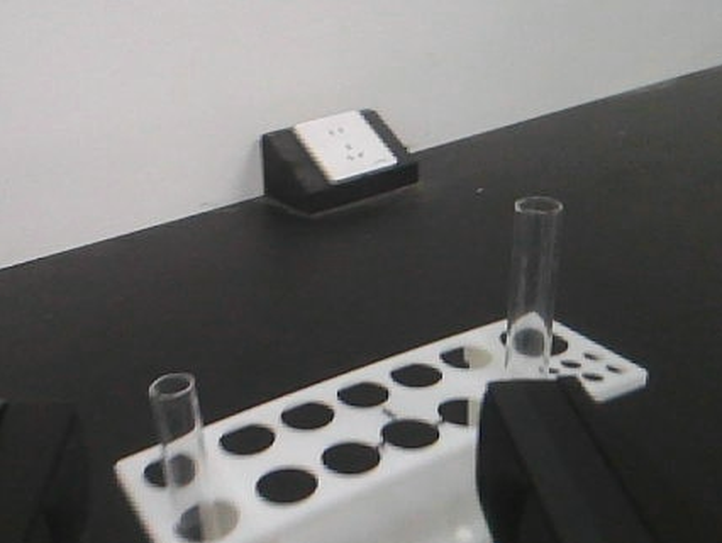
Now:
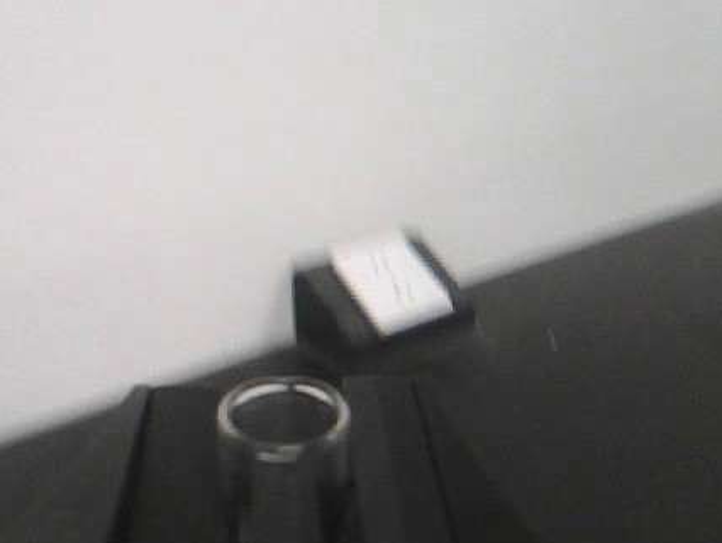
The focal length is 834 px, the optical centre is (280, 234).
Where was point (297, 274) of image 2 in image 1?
[262, 134]
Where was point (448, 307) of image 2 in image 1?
[392, 161]
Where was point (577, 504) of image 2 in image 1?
[470, 291]
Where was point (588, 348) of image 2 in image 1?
[510, 193]
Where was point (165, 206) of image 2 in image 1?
[145, 69]
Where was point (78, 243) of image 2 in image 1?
[72, 99]
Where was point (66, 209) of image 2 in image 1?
[60, 69]
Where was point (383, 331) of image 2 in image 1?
[333, 179]
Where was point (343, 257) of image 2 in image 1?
[303, 119]
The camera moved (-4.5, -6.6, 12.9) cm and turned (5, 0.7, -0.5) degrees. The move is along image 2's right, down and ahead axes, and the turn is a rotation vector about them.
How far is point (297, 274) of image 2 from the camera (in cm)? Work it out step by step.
Match in image 1: (262, 134)
Lens distortion: small
With the camera's turn undone = (262, 134) rotated by (-5, -0.7, 0.5) degrees = (253, 207)
Parallax in y = 207 - 274 = -67 px
Pixels from centre = 207 - 234 = -27 px
Depth = (focal length * move down - pixels from centre * move ahead) / parallax = (834 * (-6.6) - (-27) * 12.9) / (-67) = (-5504.4 - (-348.3)) / (-67) = -5156.1 / (-67) = 77.0 cm
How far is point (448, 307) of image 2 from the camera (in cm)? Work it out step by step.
Match in image 1: (392, 161)
Lens distortion: small
With the camera's turn undone = (392, 161) rotated by (-5, -0.7, 0.5) degrees = (382, 235)
Parallax in y = 235 - 307 = -72 px
Pixels from centre = 235 - 234 = 1 px
Depth = (focal length * move down - pixels from centre * move ahead) / parallax = (834 * (-6.6) - 1 * 12.9) / (-72) = (-5504.4 - 12.9) / (-72) = -5517.3 / (-72) = 76.6 cm
